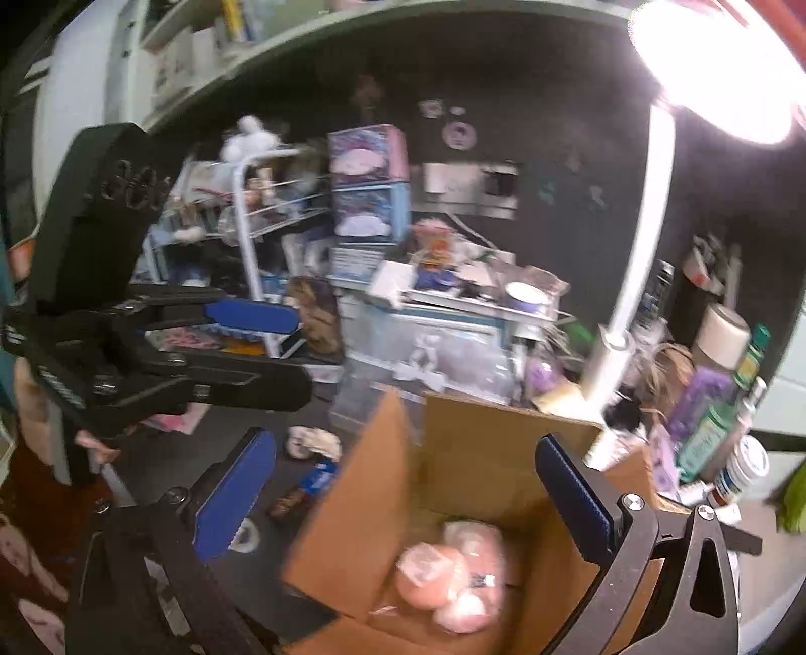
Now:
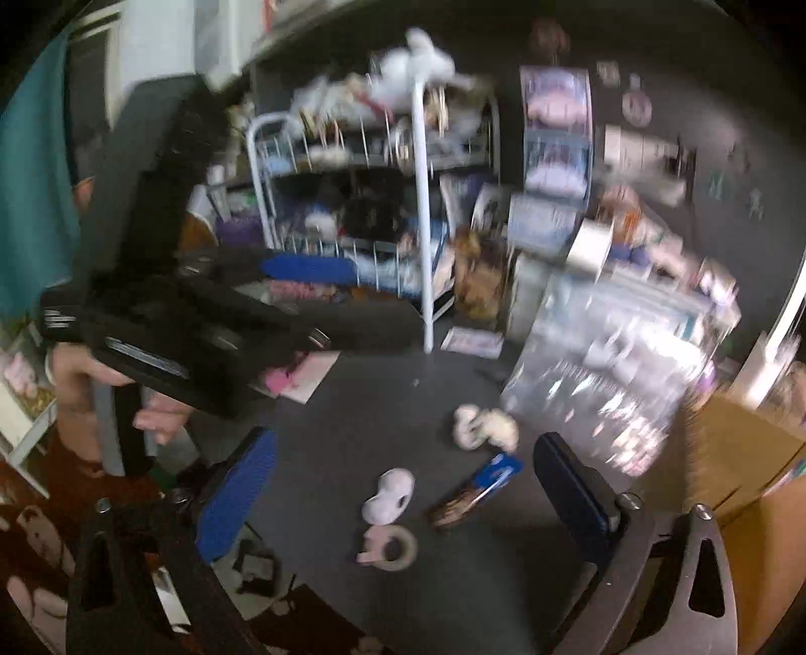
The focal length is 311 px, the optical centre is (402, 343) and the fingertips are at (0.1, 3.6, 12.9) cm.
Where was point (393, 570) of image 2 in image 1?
[242, 550]
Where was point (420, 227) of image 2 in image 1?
[251, 287]
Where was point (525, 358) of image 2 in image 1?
[345, 381]
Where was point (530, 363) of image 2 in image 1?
[348, 385]
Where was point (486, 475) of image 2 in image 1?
[310, 477]
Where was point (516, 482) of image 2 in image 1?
[338, 481]
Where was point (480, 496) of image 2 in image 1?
[305, 493]
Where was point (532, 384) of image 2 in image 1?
[352, 402]
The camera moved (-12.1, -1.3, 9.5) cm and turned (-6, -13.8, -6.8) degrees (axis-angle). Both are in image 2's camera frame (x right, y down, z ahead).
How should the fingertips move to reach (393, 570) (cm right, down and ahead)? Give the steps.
Match in image 1: (242, 550)
Lens distortion: too large to triangulate
Depth by eye ~ 20.4 cm
Right of the camera ~ -0.7 cm
Down from the camera ~ 18.6 cm
From the fingertips = (right, down, depth) - fingertips = (-0.7, 18.6, 20.4) - (0.1, 3.6, 12.9) = (-0.8, 15.0, 7.5) cm
Would the fingertips close on that exact spot? no
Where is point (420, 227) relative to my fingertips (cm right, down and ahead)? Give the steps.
Match in image 1: (251, 287)
Lens distortion: too large to triangulate
Depth by eye ~ 33.4 cm
Right of the camera ~ 2.0 cm
Down from the camera ~ -13.0 cm
From the fingertips = (right, down, depth) - fingertips = (2.0, -13.0, 33.4) - (0.1, 3.6, 12.9) = (1.9, -16.6, 20.5) cm
Would the fingertips close on that exact spot? no
